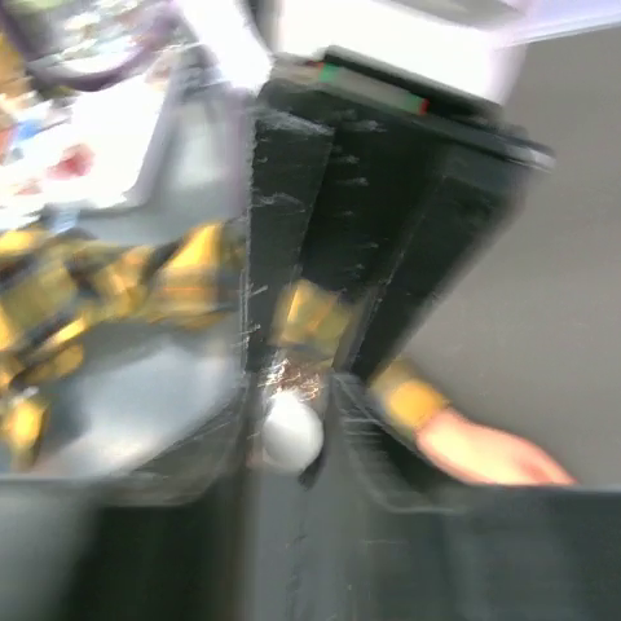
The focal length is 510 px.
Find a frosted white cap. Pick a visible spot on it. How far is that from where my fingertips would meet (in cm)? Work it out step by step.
Where the fingertips would meet: pixel (295, 383), depth ≈ 14.9 cm
Frosted white cap: pixel (291, 426), depth ≈ 13.4 cm
Ahead = object depth - fingertip depth = 13.4 - 14.9 = -1.5 cm
Right of the fingertips ≈ -0.1 cm
Down from the fingertips ≈ 0.9 cm
Total distance = √(ahead² + right² + down²) = √((-1.5)² + (-0.1)² + 0.9²) = 1.8 cm
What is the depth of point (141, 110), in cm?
72.4
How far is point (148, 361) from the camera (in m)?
0.600
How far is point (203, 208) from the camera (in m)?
0.667
